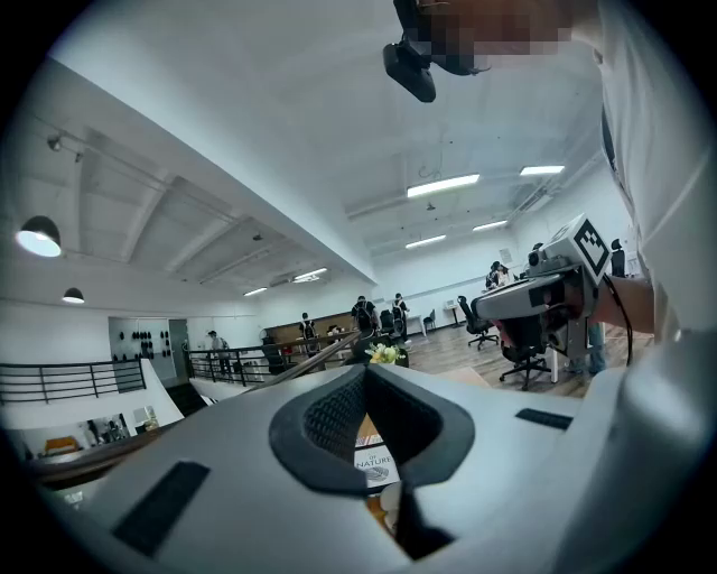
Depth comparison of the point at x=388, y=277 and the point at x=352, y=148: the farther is the point at x=388, y=277.
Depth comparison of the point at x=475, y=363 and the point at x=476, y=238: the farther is the point at x=476, y=238.
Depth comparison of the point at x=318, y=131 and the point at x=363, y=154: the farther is the point at x=363, y=154.
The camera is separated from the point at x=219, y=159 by 0.62 meters.
